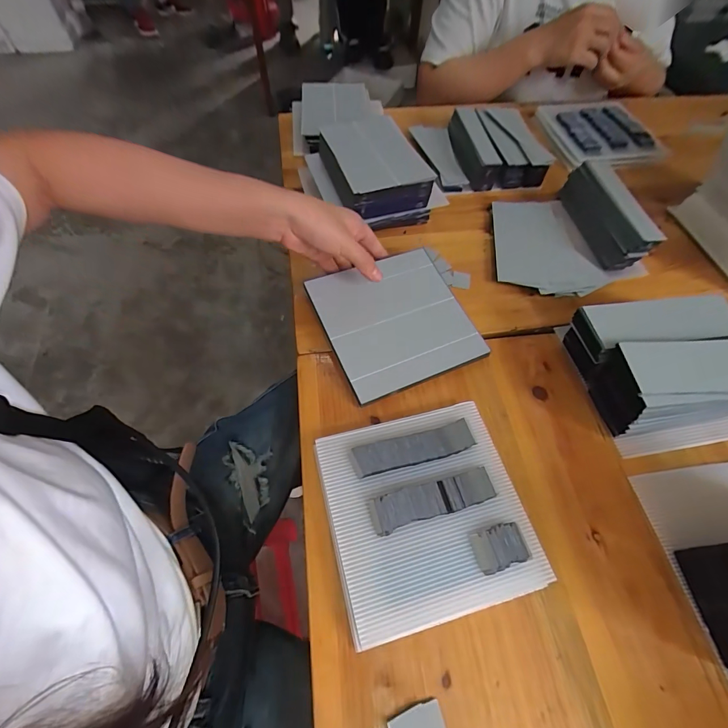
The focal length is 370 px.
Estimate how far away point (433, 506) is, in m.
0.308
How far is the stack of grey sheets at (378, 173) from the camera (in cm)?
50.7
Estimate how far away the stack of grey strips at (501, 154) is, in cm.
57.1
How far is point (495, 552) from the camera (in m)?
0.296
